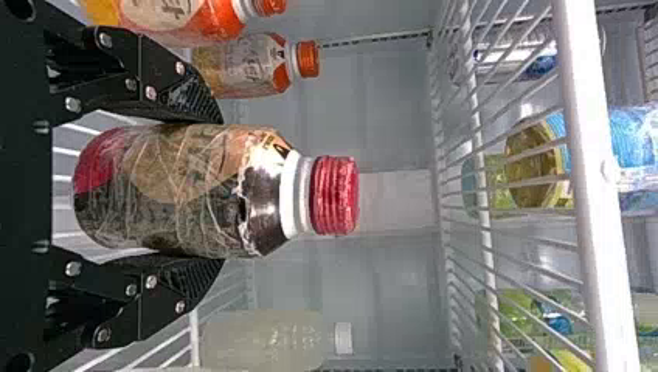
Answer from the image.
Prompt: Relative to the camera, is the spot at pixel (374, 96) nearer than the spot at pixel (210, 148)? Answer in JSON.
Response: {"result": false}

Prompt: Please determine whether the spot at pixel (143, 55) is closer to the camera than the spot at pixel (519, 182). Answer in JSON.
Response: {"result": true}

Prompt: Relative to the camera, is the spot at pixel (567, 59) farther off than the spot at pixel (429, 169)? Answer in JSON.
Response: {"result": false}

Prompt: From the camera, how far is the spot at pixel (393, 237)? Use m. Answer in JSON.
Response: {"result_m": 0.489}

Prompt: How far off is the spot at pixel (393, 237) from the spot at pixel (429, 169)? Use m. Answer in JSON.
Response: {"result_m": 0.110}

Prompt: Q: distance between the spot at pixel (210, 148) and the spot at pixel (374, 96)? Use m. Answer in JSON.
Response: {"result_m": 0.395}

Prompt: How far is the spot at pixel (143, 55) located from the spot at pixel (567, 59)? Use m. Answer in JSON.
Response: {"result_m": 0.169}

